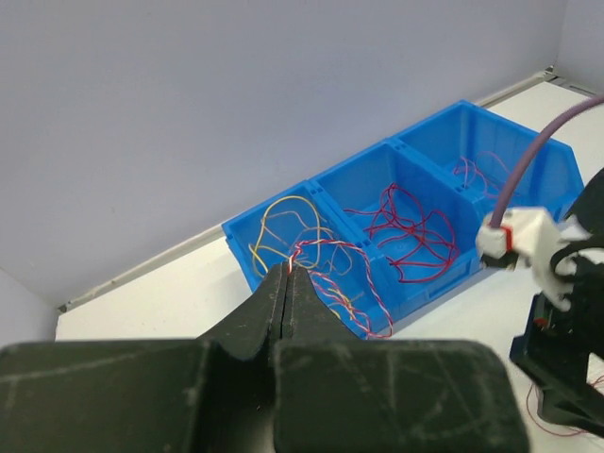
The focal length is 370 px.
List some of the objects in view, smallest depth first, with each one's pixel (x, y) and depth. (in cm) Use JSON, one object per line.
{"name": "blue plastic bin", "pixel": [288, 223], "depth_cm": 59.2}
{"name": "blue plastic bin", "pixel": [357, 182], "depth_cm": 61.2}
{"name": "blue plastic bin", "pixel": [476, 145], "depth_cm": 63.3}

